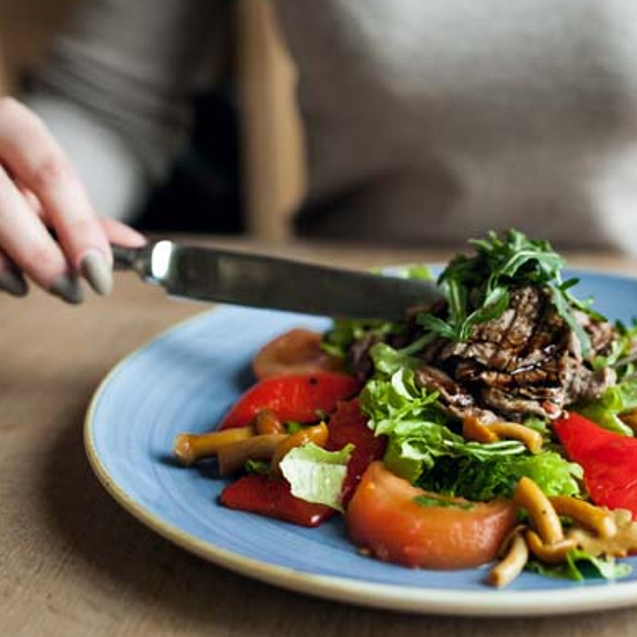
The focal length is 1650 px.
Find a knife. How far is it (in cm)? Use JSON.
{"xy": [250, 276], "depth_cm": 62.2}
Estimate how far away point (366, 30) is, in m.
0.79
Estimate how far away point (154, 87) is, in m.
0.84
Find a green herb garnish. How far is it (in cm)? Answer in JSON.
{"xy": [497, 285], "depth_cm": 57.7}
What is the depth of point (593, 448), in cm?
53.0
